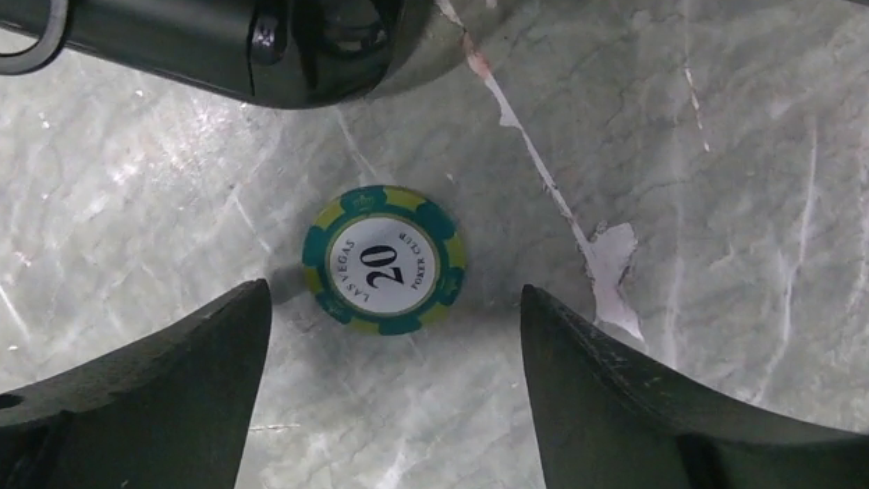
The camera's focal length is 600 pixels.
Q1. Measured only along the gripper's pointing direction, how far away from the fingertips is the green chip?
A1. ~0.4 inches

